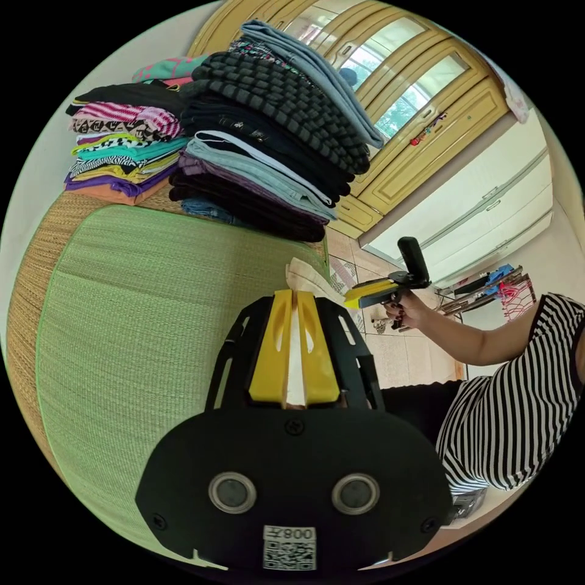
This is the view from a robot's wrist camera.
Quick one: depth of the spot at pixel (309,203), in centimeters? No need to be exact. Leave out the unit.

41

what is the distance from camera to the spot at pixel (430,258) minus the distance to the spot at pixel (228,426)
Use centimeters. No need to be exact. Leave out the unit.

191

How far does the spot at pixel (399,314) lie from the point of view of this shot, in centimeters? No need to be exact. Leave out the unit.

34

